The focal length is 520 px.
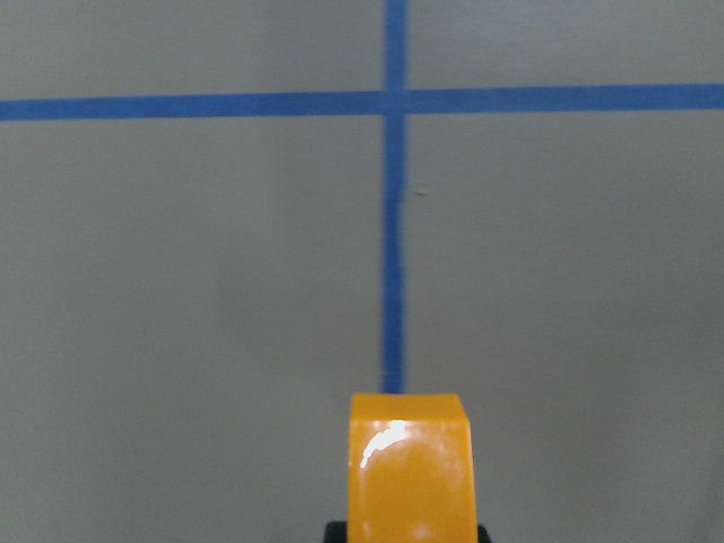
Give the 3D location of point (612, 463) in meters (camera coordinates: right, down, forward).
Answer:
(0.102, 0.079, 0.213)

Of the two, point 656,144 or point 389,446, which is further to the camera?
point 656,144

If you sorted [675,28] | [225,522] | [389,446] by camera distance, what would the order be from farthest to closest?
[225,522], [675,28], [389,446]

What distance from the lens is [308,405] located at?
225mm

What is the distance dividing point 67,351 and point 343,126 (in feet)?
0.527

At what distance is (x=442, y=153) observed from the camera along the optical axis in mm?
213

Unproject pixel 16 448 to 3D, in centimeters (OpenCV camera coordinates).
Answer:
(-16.3, 8.5, 24.5)

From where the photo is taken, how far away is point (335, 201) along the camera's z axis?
0.218m

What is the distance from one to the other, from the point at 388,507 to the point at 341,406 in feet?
0.304

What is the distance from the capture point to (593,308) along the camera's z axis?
8.33 inches

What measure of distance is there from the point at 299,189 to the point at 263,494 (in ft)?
0.444

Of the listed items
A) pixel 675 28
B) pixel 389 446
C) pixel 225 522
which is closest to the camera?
pixel 389 446

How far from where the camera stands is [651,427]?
21.1cm

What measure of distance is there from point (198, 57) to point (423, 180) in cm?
11.0

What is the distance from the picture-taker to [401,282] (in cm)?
21.9

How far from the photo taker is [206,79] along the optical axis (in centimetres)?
22.3

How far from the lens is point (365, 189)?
0.217 meters

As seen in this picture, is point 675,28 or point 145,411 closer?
point 675,28

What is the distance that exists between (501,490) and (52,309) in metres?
0.214

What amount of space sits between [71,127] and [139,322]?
0.091 m

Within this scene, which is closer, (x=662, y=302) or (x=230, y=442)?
(x=662, y=302)

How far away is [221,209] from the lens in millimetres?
224

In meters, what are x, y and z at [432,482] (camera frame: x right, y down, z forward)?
(0.018, 0.055, 0.134)
